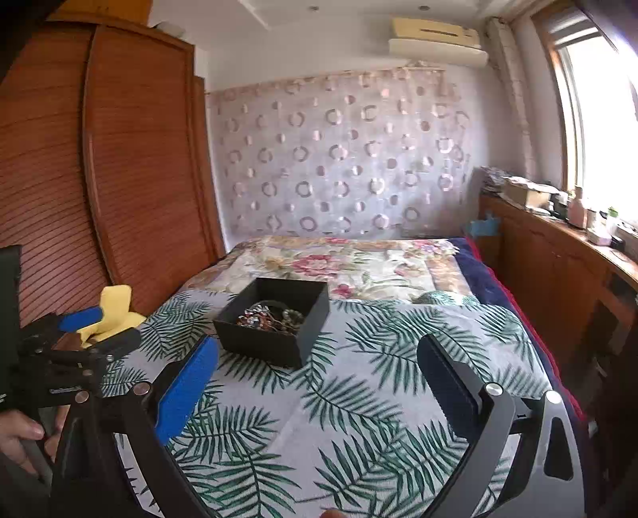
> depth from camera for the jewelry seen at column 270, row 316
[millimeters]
The jewelry seen at column 270, row 316 sits about 351 mm away.
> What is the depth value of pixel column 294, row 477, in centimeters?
16 cm, roughly.
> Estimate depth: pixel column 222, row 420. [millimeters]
I'd say 219 mm.
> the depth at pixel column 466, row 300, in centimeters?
It's roughly 80 cm from the lens.
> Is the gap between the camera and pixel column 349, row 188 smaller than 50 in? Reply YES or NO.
NO
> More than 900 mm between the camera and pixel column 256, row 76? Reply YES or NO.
YES
